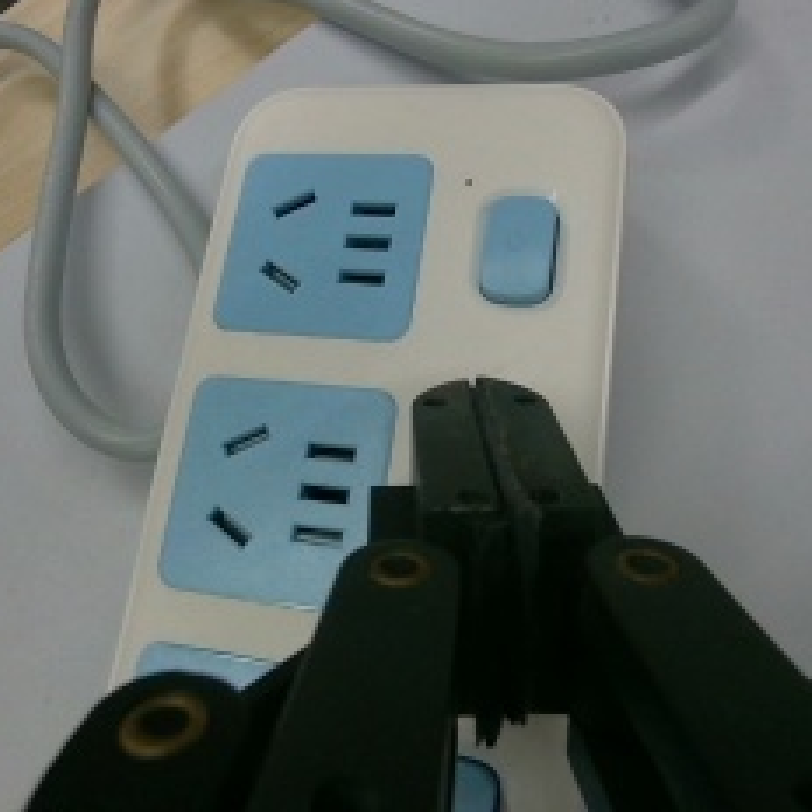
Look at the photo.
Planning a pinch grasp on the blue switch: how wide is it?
12 mm

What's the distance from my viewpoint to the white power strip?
122 mm

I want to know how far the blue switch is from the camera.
120 mm

